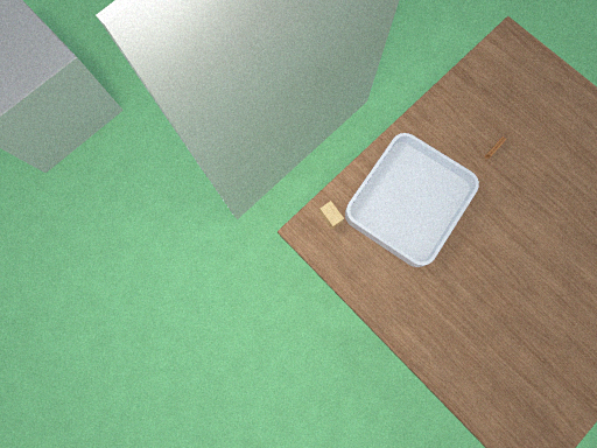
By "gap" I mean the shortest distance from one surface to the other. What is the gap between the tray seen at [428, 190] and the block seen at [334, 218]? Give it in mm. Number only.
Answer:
11
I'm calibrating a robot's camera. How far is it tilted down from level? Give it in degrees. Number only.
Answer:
78
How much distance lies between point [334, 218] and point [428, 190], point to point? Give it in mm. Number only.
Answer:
253
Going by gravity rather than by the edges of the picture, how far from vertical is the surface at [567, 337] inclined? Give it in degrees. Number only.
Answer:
90
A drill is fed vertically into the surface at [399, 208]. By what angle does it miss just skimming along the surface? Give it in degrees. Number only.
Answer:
90
